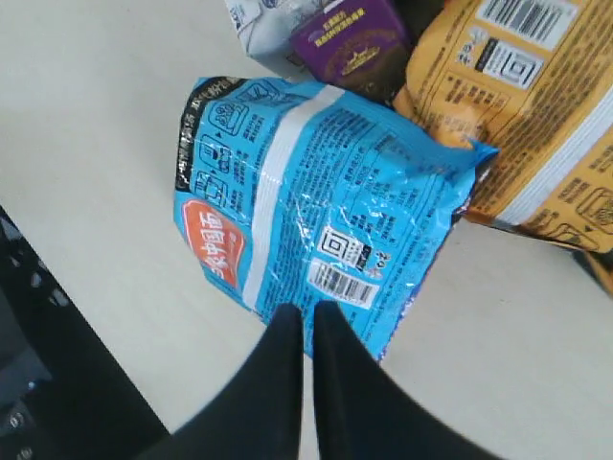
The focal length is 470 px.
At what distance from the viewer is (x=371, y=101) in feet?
0.760

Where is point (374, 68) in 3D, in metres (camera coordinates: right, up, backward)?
(0.033, 0.067, -0.225)

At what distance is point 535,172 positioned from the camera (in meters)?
0.203

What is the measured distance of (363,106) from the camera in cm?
21.5

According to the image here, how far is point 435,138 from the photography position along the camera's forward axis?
21.7cm

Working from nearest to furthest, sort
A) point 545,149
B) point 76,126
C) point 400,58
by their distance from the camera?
point 545,149, point 400,58, point 76,126

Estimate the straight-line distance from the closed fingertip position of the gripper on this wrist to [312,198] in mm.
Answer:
94

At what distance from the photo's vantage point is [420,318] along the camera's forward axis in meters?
0.273

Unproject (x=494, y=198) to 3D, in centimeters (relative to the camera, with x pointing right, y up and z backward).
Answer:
(8.7, 0.5, -21.8)

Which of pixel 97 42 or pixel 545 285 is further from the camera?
pixel 97 42

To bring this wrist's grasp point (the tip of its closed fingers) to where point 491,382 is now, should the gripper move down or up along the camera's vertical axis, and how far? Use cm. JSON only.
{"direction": "down", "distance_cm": 6.2}

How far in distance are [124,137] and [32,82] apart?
114 mm

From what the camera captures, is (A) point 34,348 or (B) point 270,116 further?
(A) point 34,348

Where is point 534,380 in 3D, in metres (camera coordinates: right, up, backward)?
(0.120, -0.089, -0.249)

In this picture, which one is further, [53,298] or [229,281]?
[53,298]

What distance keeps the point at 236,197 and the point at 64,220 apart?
23.1 centimetres

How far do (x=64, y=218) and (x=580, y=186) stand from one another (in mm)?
370

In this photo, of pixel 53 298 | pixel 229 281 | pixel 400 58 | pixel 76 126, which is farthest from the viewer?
pixel 53 298

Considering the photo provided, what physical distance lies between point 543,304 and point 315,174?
14.2 cm

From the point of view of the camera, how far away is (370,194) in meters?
0.194

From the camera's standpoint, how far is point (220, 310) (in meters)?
0.331

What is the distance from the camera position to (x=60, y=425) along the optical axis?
386mm

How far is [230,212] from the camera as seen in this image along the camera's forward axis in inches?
9.39

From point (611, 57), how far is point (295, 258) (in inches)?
5.96

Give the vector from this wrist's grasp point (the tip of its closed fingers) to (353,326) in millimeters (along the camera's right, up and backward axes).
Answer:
(24, -25, -112)

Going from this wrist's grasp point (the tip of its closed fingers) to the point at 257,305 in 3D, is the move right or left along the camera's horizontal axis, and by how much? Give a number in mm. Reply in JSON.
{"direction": "left", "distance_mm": 27}

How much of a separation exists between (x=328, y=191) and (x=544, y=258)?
127mm
